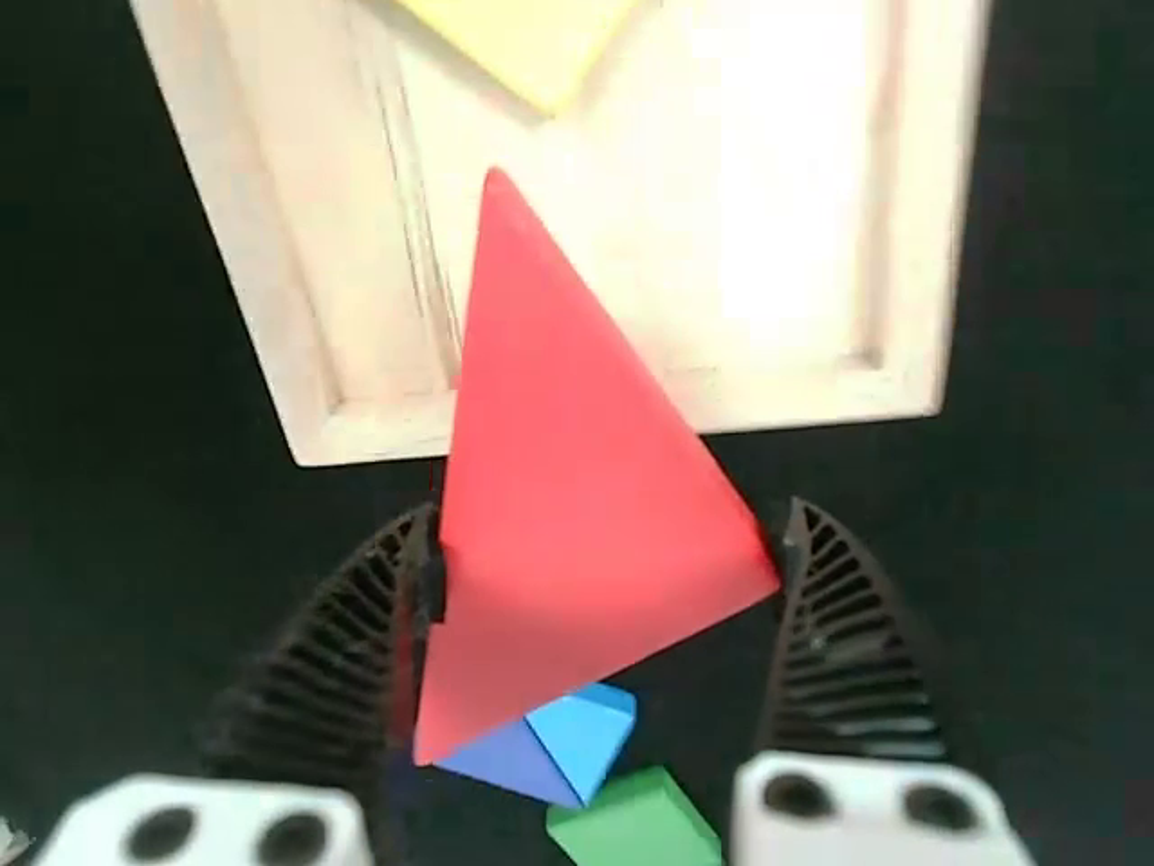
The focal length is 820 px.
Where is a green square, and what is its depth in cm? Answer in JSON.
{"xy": [639, 821], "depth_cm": 21.1}
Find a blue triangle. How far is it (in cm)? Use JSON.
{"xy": [583, 729], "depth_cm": 19.7}
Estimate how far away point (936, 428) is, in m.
0.166
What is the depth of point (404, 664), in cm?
9.6
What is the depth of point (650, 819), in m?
0.211
